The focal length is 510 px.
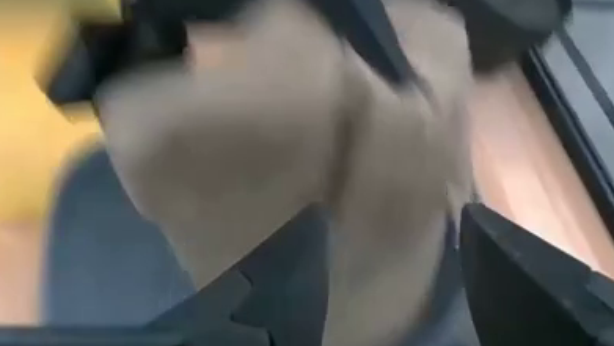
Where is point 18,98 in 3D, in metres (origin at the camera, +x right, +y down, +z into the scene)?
(-0.224, -0.059, 0.409)

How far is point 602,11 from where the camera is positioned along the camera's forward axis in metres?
2.364

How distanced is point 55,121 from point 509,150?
415 millimetres

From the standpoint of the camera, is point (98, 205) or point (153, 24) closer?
point (153, 24)

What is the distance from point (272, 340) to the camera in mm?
62

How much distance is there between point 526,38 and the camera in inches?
18.83

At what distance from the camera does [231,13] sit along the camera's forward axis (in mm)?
171

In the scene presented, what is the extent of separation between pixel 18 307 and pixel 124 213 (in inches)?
3.61

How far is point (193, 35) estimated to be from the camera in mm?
177

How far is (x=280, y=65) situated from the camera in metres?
0.151

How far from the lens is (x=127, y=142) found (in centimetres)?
16.1

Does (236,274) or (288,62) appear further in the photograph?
(288,62)

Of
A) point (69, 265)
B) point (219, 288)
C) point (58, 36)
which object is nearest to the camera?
point (219, 288)

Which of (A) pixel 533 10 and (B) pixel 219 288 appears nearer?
(B) pixel 219 288

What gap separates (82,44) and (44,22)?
0.300 meters

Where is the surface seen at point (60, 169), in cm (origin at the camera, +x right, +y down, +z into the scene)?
(-17.9, -0.4, 38.5)

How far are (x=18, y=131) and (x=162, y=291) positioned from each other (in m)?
0.177

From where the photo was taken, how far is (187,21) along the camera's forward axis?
17.5 centimetres

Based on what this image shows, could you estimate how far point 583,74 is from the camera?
82.89 inches

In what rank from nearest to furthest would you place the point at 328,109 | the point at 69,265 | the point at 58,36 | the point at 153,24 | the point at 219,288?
the point at 219,288, the point at 328,109, the point at 153,24, the point at 69,265, the point at 58,36

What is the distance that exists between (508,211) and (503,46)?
16.5 centimetres

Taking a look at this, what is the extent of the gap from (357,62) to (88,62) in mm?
102

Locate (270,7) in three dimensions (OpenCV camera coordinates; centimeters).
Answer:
(-1.1, -5.3, 16.3)
